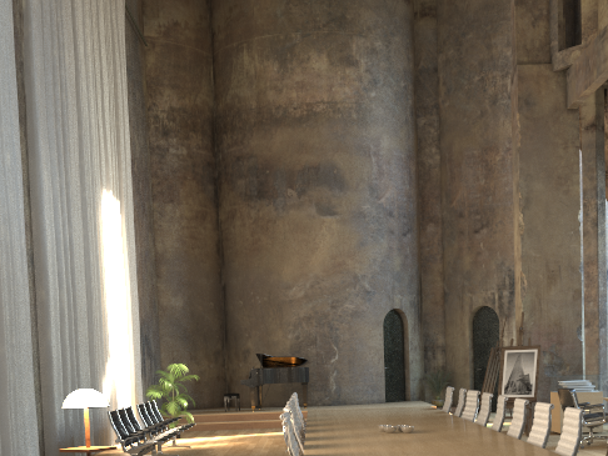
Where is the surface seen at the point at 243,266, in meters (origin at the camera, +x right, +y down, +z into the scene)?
(-1.47, 0.95, 27.12)

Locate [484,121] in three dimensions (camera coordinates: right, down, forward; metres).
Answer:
(4.34, -2.49, 27.23)

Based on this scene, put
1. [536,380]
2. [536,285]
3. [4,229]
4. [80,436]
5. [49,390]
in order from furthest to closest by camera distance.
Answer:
[536,285]
[536,380]
[80,436]
[49,390]
[4,229]

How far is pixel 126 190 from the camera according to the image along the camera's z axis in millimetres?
21841

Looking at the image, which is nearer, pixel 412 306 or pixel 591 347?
pixel 591 347

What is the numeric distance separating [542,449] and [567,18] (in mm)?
15782

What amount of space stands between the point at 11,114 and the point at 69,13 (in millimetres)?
4369

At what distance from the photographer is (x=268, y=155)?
26.9 m

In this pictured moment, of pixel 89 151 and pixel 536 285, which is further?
pixel 536 285

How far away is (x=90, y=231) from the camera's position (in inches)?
703

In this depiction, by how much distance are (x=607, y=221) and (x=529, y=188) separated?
7.52 metres

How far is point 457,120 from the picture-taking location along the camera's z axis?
27.9 meters

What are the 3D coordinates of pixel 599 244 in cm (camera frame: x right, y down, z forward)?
(556, 28, 2082)

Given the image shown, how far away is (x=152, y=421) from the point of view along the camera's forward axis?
17.5m

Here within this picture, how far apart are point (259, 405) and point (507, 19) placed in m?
10.8

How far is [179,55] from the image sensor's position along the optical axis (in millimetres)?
27646

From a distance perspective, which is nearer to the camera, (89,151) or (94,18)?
(89,151)

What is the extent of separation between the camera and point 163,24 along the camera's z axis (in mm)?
27458

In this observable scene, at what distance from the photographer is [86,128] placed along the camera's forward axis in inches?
720

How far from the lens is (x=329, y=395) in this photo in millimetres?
25918

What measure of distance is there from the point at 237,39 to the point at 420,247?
665 centimetres

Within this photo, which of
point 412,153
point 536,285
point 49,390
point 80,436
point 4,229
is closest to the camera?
point 4,229

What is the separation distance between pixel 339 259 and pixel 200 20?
6.82 m
